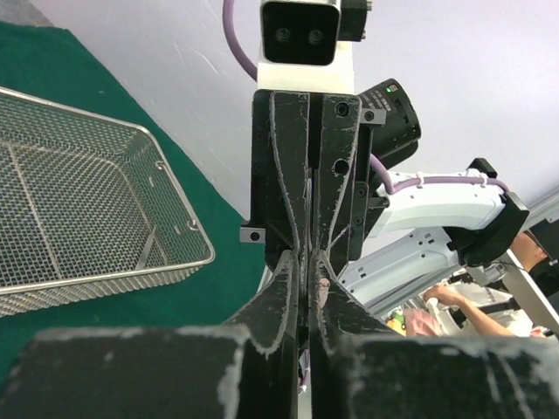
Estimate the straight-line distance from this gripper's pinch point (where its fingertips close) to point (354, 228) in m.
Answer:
0.09

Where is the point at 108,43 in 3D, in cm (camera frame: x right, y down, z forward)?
(-33.2, -32.5, 76.2)

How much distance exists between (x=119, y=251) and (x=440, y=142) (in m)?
0.61

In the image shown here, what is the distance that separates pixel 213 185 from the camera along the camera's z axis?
85.4 cm

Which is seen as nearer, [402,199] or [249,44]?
[402,199]

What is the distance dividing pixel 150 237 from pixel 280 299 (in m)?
0.51

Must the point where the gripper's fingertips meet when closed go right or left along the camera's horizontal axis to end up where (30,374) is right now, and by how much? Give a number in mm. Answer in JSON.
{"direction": "left", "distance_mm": 31}

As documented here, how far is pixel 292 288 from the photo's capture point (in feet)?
0.33

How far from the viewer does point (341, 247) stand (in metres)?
0.22

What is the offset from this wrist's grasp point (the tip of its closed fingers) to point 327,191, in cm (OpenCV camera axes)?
(1.4, -2.8, 4.1)

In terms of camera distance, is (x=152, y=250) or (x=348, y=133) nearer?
(x=348, y=133)

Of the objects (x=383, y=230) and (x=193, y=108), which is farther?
(x=193, y=108)

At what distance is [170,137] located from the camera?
0.82m

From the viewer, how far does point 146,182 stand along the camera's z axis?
60.3 centimetres

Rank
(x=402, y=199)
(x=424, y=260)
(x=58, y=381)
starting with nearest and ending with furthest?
(x=58, y=381) < (x=402, y=199) < (x=424, y=260)

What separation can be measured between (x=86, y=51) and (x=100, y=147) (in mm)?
282

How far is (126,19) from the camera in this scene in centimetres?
74.1

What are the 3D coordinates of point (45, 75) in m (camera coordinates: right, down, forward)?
(-0.363, -0.209, 0.616)

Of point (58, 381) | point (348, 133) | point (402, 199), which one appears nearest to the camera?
point (58, 381)

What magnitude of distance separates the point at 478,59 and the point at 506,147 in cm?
18.5

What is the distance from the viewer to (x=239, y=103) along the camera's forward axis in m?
0.77

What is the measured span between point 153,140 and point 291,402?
1.936ft

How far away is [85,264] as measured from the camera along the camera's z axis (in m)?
0.46

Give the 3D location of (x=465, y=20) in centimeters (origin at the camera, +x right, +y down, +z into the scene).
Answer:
(33.0, -33.7, 64.2)

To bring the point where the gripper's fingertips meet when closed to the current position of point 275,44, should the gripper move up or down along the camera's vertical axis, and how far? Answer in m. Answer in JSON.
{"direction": "up", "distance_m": 0.114}

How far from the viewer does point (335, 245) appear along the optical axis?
221 millimetres

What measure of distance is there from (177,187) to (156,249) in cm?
9.6
